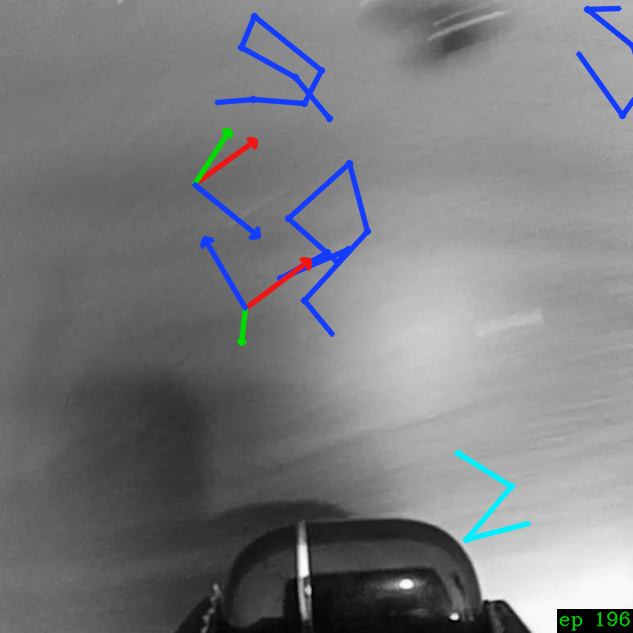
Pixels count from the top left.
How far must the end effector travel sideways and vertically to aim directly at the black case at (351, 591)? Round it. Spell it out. left: zero centimetres, up: two centimetres
